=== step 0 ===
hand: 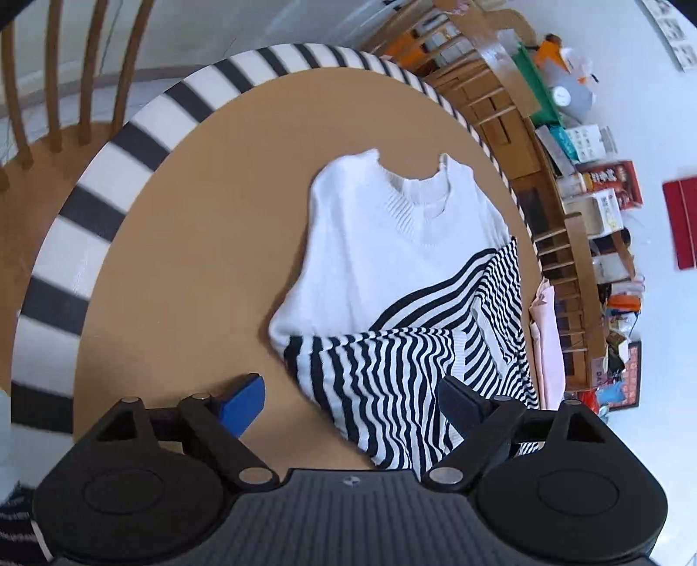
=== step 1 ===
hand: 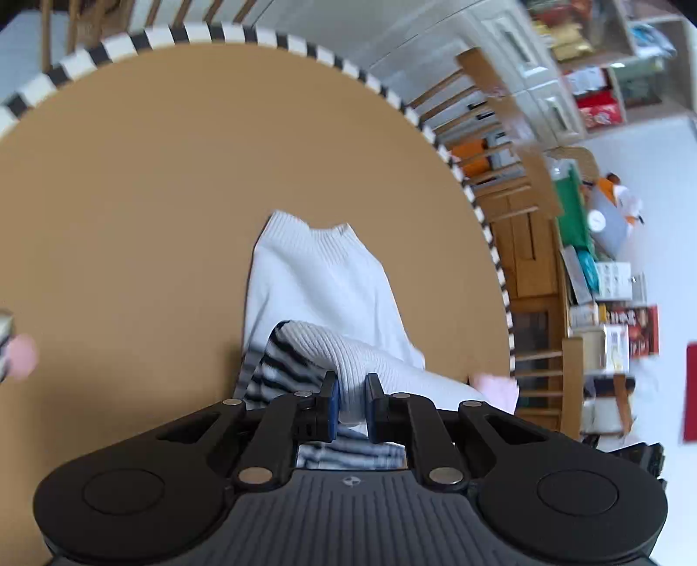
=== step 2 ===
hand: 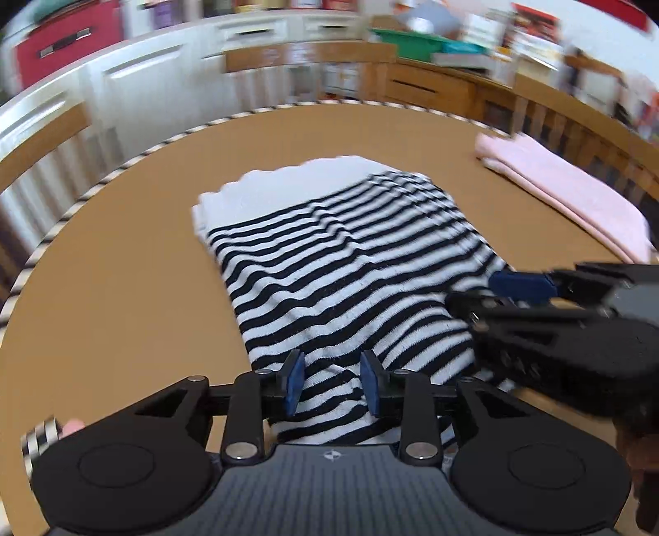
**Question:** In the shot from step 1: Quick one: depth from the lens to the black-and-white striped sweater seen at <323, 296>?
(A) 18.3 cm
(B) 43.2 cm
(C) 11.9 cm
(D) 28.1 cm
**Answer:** D

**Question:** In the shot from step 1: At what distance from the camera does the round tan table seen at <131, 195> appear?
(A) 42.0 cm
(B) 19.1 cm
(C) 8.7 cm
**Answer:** B

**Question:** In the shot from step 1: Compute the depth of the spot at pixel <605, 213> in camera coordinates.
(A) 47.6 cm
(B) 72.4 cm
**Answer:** B

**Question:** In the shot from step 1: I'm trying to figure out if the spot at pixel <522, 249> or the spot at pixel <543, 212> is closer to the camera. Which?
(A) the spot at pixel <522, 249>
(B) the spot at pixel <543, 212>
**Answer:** B

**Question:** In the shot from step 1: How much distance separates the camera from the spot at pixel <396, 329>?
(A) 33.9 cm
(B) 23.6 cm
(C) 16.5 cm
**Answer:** A

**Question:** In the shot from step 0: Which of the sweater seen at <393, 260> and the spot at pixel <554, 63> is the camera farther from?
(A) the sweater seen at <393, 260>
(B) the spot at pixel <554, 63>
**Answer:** B

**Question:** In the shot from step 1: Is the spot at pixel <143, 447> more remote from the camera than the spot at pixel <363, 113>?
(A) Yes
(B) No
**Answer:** B

